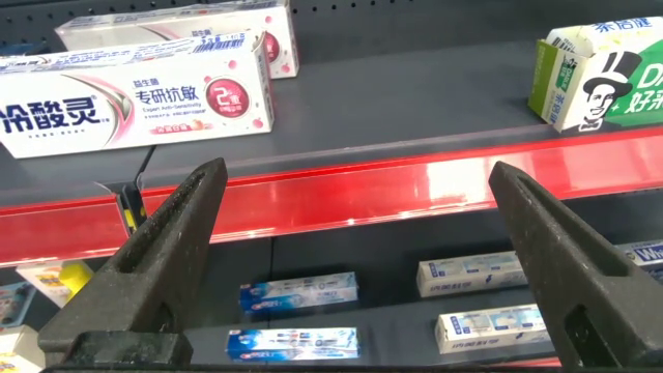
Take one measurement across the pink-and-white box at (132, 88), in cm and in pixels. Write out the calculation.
Physical size ≈ 6.9 cm
Edges: (128, 45), (138, 145)
Apparent size = √((138 - 128)² + (145 - 45)²) = 100 px
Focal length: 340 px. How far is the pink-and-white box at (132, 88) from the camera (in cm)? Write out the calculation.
Depth = focal length × physical size / apparent size = 340 × 6.9 / 100 = 23.5 cm
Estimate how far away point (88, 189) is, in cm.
21.2
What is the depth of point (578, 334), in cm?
8.2
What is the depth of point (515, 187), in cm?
11.1
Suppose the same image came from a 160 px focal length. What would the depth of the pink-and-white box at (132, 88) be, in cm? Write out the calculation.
Depth = focal length × physical size / apparent size = 160 × 6.9 / 100 = 11.0 cm
